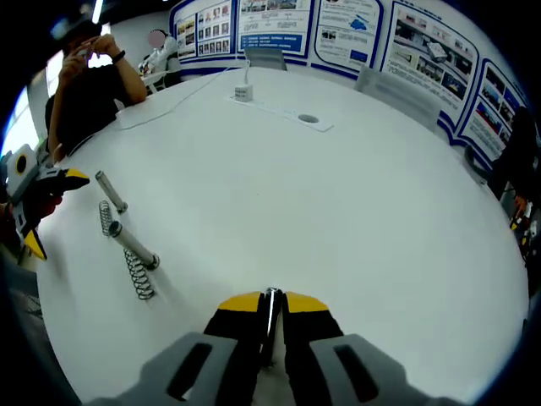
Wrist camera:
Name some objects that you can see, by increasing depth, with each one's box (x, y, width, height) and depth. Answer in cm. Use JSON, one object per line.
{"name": "metal spring", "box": [124, 250, 31, 50], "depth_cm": 11.5}
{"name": "metal pin", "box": [109, 221, 51, 49], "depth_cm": 11.7}
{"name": "white power adapter", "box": [234, 59, 20, 43], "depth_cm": 33.0}

